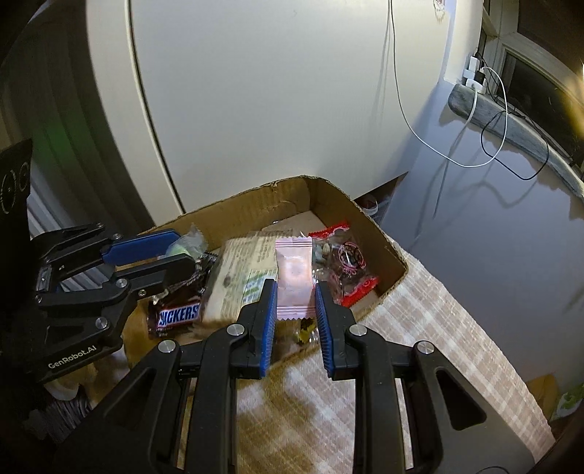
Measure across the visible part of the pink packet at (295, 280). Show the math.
Real size ≈ 5.1 cm
Endpoints: (294, 237), (296, 319)
Size in pixels = √((296 - 294)² + (319 - 237)²) = 82 px
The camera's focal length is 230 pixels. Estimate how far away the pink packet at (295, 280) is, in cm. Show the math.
Depth = focal length × real size / size in pixels = 230 × 5.1 / 82 = 14.3 cm
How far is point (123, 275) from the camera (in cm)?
9.7
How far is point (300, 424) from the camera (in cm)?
14.9
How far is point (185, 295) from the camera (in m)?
0.198
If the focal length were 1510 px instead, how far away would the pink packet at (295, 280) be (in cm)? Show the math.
Depth = focal length × real size / size in pixels = 1510 × 5.1 / 82 = 93.9 cm
